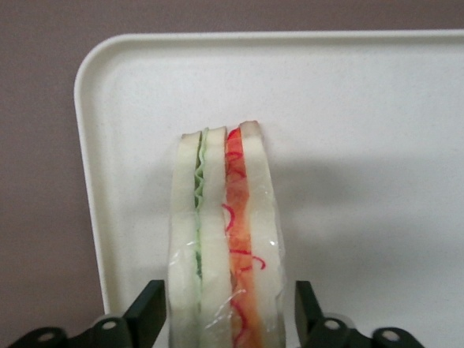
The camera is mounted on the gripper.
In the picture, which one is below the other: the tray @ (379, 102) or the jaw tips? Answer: The jaw tips
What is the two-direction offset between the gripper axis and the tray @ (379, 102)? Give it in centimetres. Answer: Right by 8.8 cm, then up by 10.2 cm
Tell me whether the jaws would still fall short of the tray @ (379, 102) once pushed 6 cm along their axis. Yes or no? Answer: No
